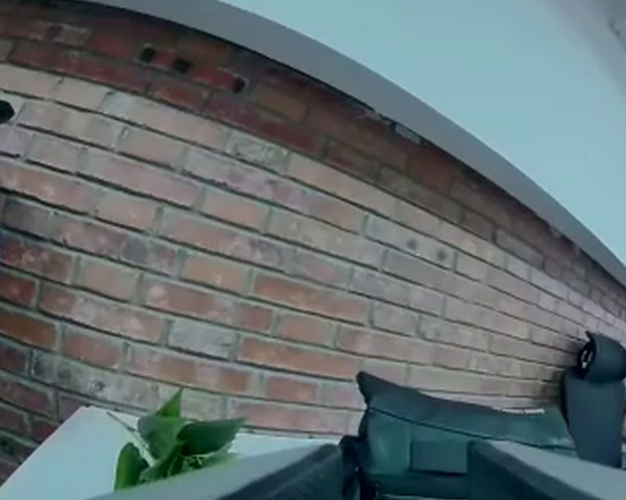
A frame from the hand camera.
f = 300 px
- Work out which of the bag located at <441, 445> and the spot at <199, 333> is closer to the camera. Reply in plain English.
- Of the spot at <199, 333> and the bag located at <441, 445>, the one nearer the lens is the bag located at <441, 445>.
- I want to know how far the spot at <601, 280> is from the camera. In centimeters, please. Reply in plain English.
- The z-distance from the camera to the spot at <601, 280> is 82.7 cm.
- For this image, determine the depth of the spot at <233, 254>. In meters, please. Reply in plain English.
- The spot at <233, 254> lies at roughly 0.546 m from the camera.
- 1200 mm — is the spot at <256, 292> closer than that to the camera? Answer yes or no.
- Yes
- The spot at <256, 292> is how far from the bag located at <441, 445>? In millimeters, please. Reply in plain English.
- The bag located at <441, 445> and the spot at <256, 292> are 397 mm apart.
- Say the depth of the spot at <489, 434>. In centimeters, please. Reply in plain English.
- Measured from the camera, the spot at <489, 434> is 25.8 cm away.
